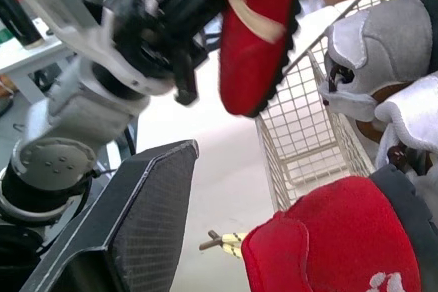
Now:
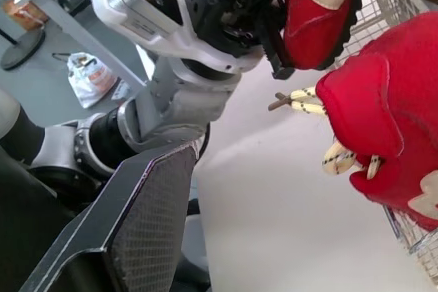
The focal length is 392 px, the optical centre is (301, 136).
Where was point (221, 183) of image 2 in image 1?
out of view
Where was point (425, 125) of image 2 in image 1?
out of view
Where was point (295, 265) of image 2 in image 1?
out of view
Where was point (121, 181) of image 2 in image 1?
on the gripper
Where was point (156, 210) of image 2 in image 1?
on the gripper
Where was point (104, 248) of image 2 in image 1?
on the gripper
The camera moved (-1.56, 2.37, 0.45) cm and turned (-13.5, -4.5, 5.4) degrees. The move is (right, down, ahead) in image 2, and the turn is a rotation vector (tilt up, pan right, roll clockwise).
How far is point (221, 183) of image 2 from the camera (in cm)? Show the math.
In image 1: out of view, so can't triangulate
Depth ≈ 39.6 cm
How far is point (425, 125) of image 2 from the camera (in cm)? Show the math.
In image 1: out of view, so can't triangulate
Depth ≈ 13.3 cm
